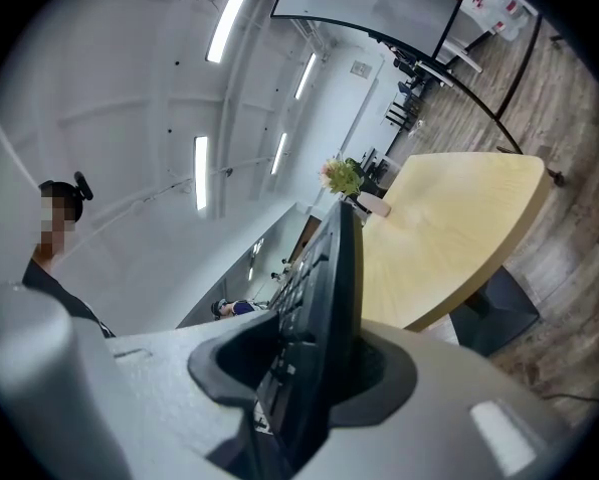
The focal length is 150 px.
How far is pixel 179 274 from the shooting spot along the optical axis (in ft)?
9.486

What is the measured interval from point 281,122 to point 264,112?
66.7 cm

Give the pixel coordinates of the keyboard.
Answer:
[318,304]

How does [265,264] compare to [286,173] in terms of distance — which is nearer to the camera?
[286,173]

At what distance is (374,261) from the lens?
0.453 m

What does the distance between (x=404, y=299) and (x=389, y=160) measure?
98.35 inches

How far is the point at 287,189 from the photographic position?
5.818 meters

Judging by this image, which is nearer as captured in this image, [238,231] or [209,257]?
[209,257]

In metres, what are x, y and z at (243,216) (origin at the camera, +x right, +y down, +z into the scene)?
(-1.763, -0.727, 4.612)

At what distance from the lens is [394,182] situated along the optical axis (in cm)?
58.6

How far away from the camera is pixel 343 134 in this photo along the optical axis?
419.2cm

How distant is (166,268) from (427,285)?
13.718 ft

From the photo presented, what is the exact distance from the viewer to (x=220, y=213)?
402.7cm

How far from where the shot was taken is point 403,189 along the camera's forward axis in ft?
1.538

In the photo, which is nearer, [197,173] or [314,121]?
[197,173]

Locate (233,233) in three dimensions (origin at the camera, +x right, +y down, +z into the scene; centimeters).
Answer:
(-187.3, -16.9, 412.7)

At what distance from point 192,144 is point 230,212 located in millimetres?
2386

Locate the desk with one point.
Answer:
(449, 236)

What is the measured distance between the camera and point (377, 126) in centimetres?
373.2
